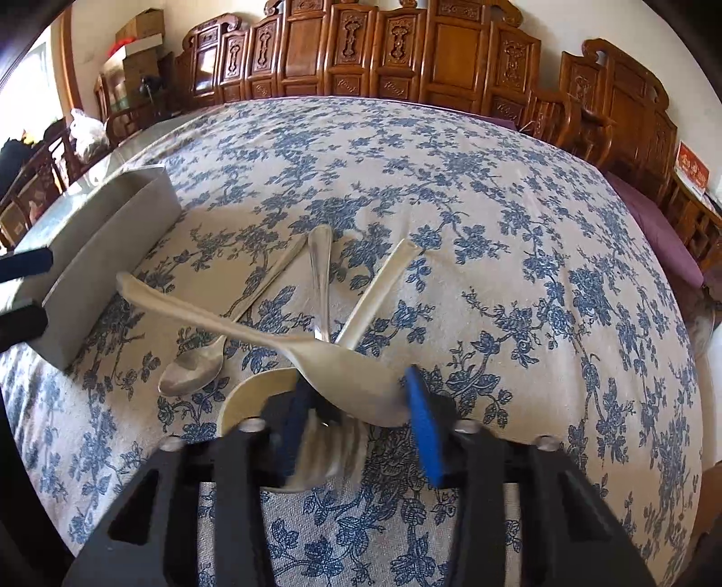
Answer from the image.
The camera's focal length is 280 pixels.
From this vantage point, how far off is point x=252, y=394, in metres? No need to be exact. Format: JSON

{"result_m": 0.12}

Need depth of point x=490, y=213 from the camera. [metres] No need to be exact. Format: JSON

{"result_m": 0.23}

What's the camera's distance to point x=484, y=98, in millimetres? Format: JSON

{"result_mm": 820}

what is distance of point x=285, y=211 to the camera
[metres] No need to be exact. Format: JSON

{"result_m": 0.22}

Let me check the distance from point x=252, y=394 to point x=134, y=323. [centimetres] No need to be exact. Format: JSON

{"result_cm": 12}

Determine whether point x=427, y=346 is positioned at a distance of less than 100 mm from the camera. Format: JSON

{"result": false}

